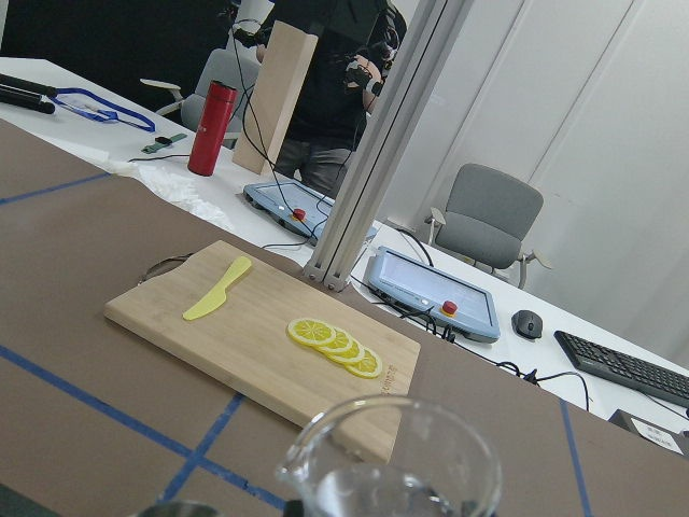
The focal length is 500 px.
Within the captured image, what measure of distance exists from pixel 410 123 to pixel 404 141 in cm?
2.5

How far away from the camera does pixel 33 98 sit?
1.159 m

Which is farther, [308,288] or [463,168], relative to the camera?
[463,168]

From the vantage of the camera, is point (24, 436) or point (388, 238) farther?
point (388, 238)

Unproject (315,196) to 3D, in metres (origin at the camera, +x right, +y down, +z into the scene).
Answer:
(-0.079, -0.160, 1.321)

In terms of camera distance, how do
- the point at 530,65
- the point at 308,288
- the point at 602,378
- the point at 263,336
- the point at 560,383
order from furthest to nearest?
the point at 530,65
the point at 602,378
the point at 560,383
the point at 308,288
the point at 263,336

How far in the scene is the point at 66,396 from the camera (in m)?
0.426

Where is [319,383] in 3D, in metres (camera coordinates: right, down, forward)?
(-0.029, 0.138, 0.541)

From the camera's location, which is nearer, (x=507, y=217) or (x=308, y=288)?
(x=308, y=288)

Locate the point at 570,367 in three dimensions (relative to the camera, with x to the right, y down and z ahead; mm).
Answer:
(497, 246, 1102)

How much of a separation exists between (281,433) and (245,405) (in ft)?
0.149

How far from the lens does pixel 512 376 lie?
756 millimetres

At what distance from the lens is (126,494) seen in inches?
14.70

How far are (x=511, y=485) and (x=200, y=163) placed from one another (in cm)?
99.0

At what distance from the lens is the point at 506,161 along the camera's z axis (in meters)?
2.478

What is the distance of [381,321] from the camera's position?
29.04 inches

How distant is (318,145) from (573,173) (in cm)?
141.3

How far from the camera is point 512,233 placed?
239.8 cm

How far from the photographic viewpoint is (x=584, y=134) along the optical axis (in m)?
2.360

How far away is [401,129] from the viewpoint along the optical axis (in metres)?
0.657

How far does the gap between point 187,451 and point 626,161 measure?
8.223 ft

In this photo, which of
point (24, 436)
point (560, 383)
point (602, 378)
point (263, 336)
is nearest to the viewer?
point (24, 436)

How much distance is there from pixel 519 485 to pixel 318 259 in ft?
1.285
